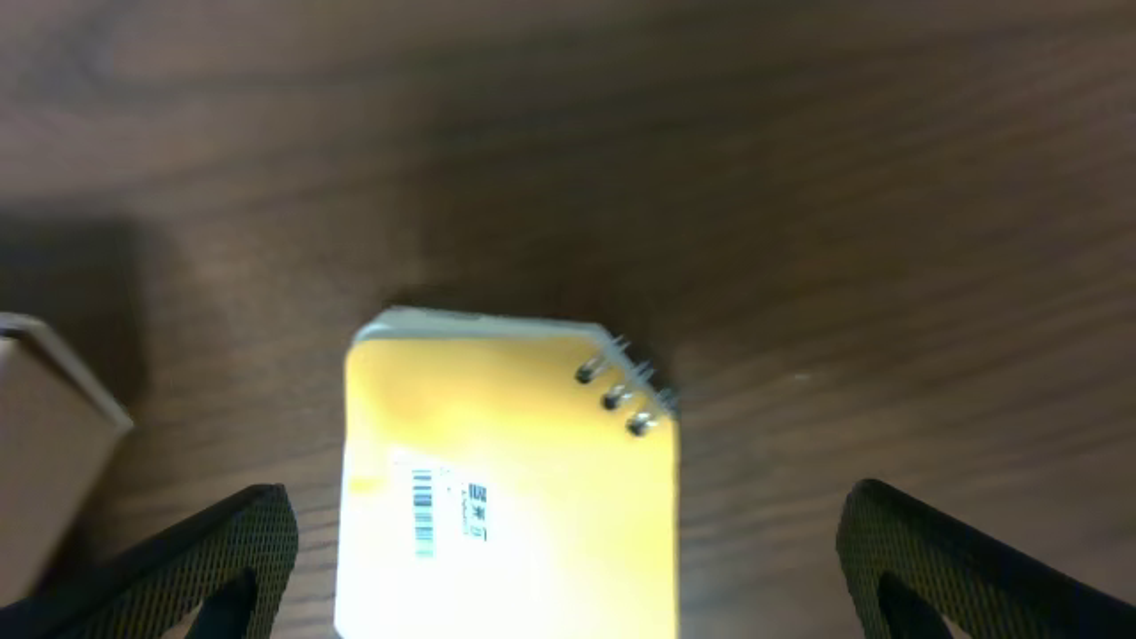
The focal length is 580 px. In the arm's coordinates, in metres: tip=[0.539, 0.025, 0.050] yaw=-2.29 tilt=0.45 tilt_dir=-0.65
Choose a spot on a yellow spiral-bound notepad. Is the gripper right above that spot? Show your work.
Yellow spiral-bound notepad: pixel (510, 499)
Spot straight below the gripper: (568, 472)
Error right in the image ~ -0.013 m
Error up in the image ~ -0.006 m
Image right, in the arm's axes = (cos(yaw), sin(yaw)) = (cos(-2.29), sin(-2.29)) = (-0.659, -0.752)
Image up, in the arm's axes = (-sin(yaw), cos(yaw)) = (0.752, -0.659)
Move = error right * image right + error up * image up = -0.013 * (-0.659, -0.752) + (-0.006) * (0.752, -0.659) = (0.004, 0.014) m
Target = tip + move = (0.539, 0.025) + (0.004, 0.014) = (0.543, 0.039) m
Length of the move = sqrt(0.004**2 + 0.014**2) = 0.015 m
Lined up (within 0.02 m)? 0.015 < 0.02, so yes
